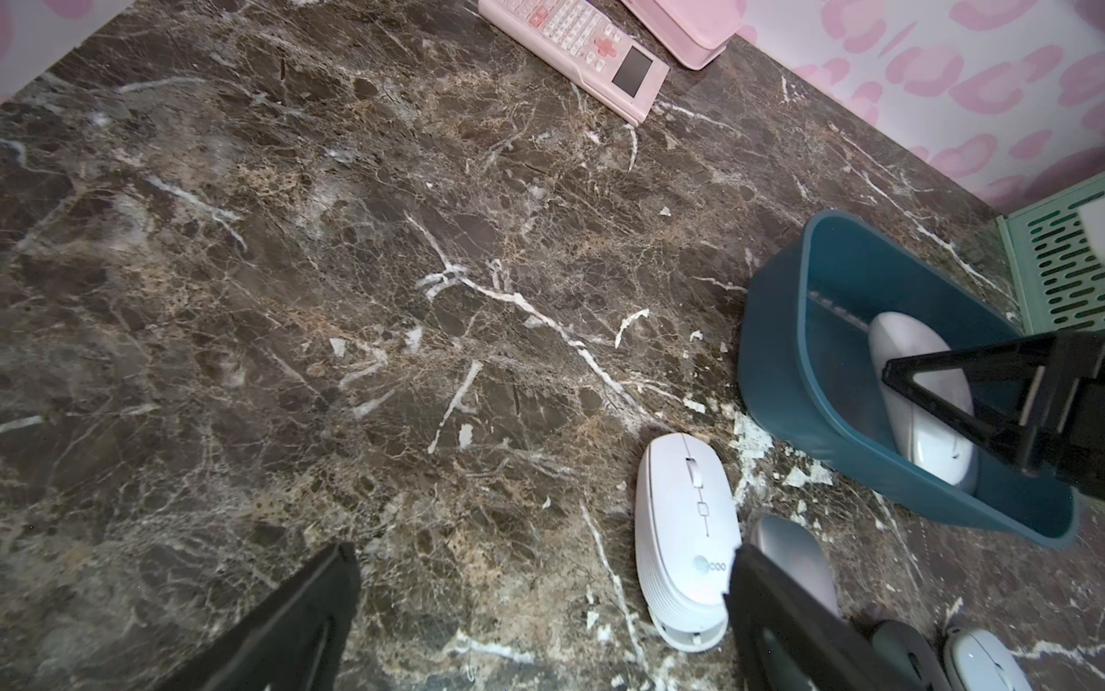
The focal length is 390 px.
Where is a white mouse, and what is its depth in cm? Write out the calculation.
Position in the image: (688, 528)
Endpoints: (636, 542), (740, 542)
Size in pixels = 740 − 636 = 104 px
True size ≈ 5.9 cm
Depth = focal length × true size ÷ size in pixels = 390 × 5.9 ÷ 104 = 22.1 cm
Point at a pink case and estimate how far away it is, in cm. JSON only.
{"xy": [696, 27], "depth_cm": 36.8}
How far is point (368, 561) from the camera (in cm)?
18.4
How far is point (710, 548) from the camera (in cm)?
20.8
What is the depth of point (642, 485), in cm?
22.7
